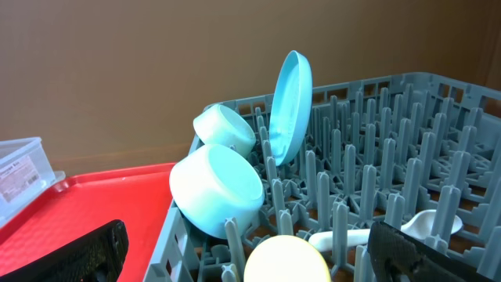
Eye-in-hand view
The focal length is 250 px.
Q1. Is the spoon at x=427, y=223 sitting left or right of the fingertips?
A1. Right

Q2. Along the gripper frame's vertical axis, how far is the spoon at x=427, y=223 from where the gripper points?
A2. Down: 0.125 m

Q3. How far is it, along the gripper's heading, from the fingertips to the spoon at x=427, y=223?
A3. 0.141 m

